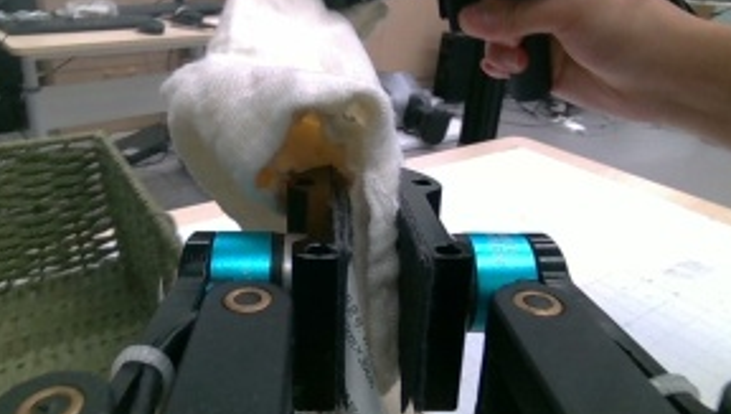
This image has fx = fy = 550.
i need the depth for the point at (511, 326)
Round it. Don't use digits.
Seven centimetres

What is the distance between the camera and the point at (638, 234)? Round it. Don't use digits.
Sixty centimetres

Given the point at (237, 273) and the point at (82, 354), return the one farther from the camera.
The point at (82, 354)

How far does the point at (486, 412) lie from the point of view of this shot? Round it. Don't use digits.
Eight centimetres

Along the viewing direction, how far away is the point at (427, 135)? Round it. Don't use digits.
Two hundred sixty-nine centimetres

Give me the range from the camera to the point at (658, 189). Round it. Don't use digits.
Seventy-two centimetres

